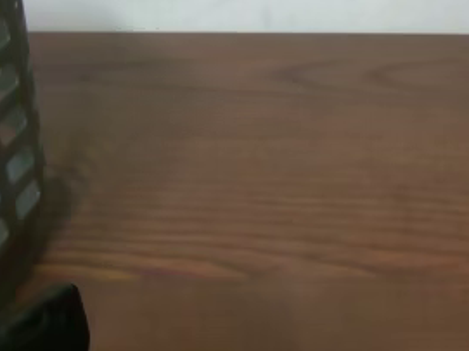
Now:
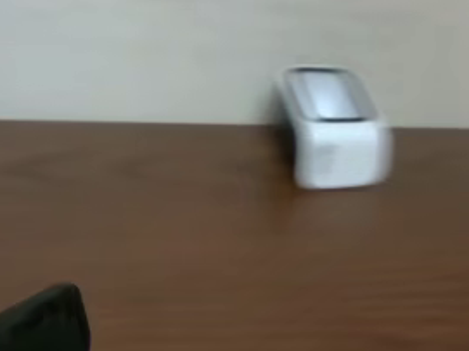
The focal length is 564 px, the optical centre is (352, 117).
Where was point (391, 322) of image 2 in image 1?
out of view
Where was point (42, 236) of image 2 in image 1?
[311, 133]
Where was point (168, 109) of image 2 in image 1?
[411, 20]
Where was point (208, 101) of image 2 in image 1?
[450, 10]
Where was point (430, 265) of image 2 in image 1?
out of view
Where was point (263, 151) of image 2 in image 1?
out of view
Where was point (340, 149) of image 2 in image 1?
out of view
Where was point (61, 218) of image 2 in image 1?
[325, 119]
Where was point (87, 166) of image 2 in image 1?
[342, 74]
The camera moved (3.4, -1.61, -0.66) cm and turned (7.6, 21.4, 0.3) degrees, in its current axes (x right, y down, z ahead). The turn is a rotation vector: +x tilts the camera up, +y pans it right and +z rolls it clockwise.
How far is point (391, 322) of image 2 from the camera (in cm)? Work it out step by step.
Match in image 1: out of view, so can't triangulate
Estimated depth ≈ 40.1 cm
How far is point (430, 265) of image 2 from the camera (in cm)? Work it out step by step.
Match in image 1: out of view, so can't triangulate
Estimated depth ≈ 47.5 cm
